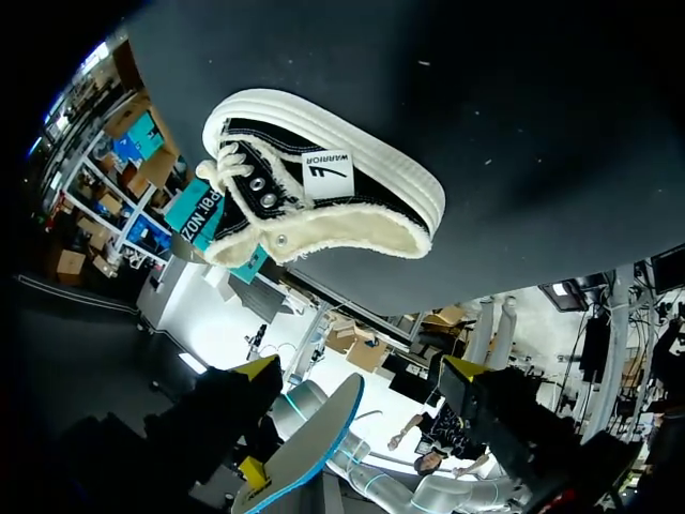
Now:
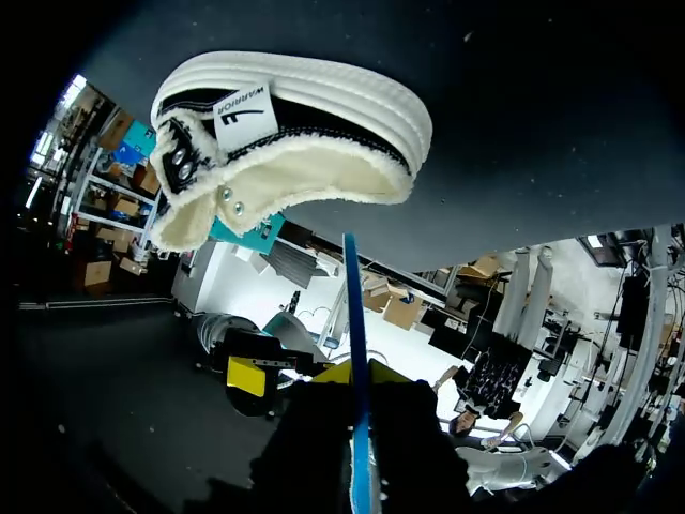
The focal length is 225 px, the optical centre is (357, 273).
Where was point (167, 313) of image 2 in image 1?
[130, 323]
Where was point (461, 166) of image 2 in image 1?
[457, 235]
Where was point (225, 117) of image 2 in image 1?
[313, 168]
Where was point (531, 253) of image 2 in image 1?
[495, 302]
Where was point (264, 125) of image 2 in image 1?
[345, 187]
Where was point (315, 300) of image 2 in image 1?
[280, 336]
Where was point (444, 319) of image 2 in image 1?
[406, 365]
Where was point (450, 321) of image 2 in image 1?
[411, 367]
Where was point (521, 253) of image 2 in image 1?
[486, 302]
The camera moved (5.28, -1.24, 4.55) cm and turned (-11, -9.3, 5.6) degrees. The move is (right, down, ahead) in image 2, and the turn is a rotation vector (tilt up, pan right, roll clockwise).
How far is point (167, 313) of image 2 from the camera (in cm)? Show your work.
Match in image 1: (130, 323)
Lens distortion: too large to triangulate
Depth ≈ 298.8 cm
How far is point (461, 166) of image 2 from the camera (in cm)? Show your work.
Match in image 1: (457, 235)
Lens distortion: too large to triangulate
Depth ≈ 12.9 cm
